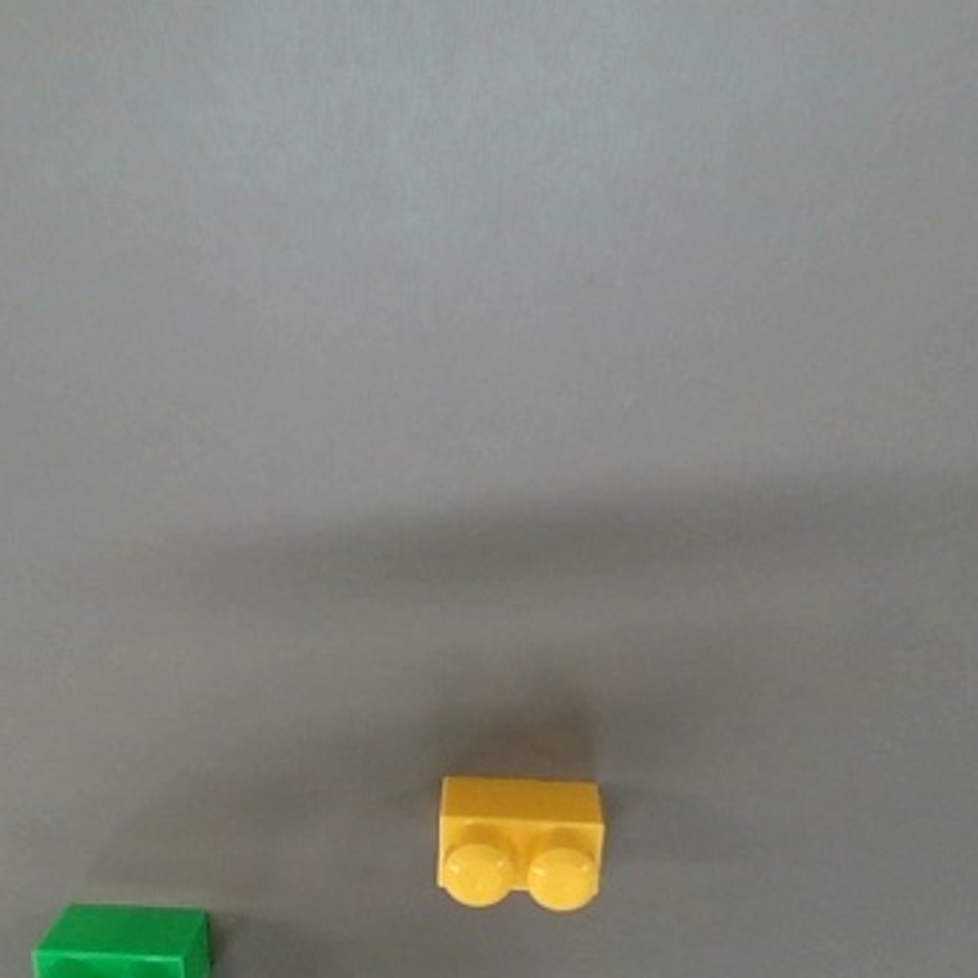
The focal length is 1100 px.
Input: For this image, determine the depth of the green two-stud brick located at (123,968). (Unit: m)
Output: 0.44 meters.
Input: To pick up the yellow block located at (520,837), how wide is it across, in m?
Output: roughly 0.06 meters
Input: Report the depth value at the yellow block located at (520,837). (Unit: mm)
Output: That's 418 millimeters.
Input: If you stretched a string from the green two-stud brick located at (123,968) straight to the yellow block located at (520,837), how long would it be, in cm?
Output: The distance is about 17 centimeters.
